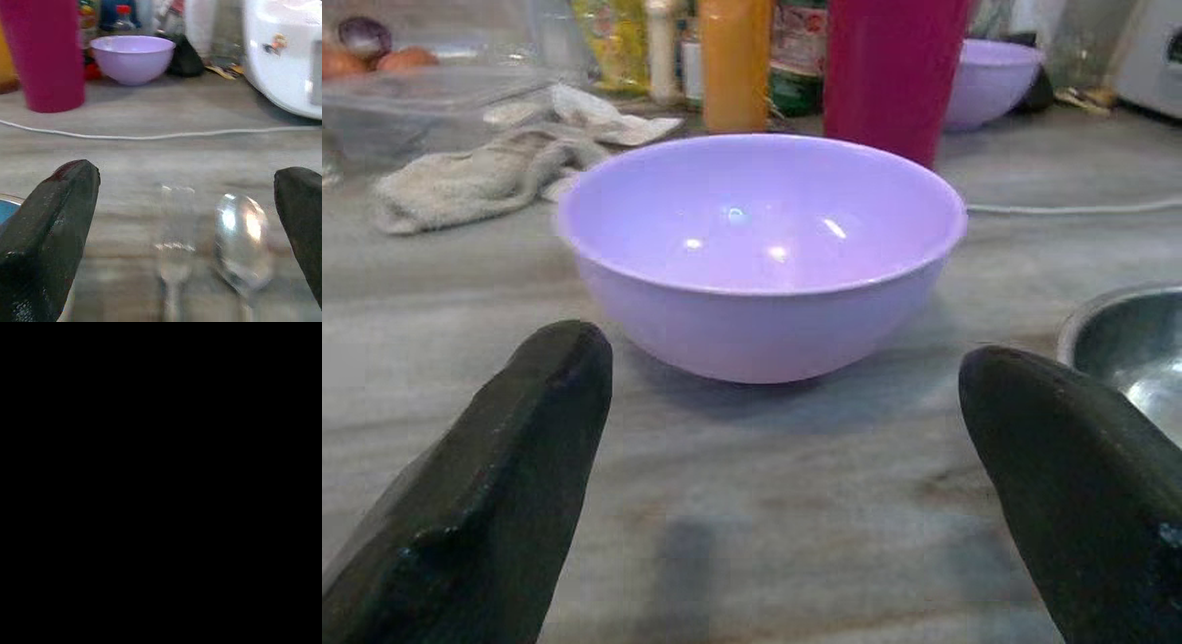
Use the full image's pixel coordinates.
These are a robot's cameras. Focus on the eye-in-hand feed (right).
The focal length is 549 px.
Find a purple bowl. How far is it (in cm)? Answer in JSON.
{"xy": [759, 247], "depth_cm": 23.9}
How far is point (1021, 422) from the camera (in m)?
0.082
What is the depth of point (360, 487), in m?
0.163
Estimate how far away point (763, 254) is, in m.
0.236
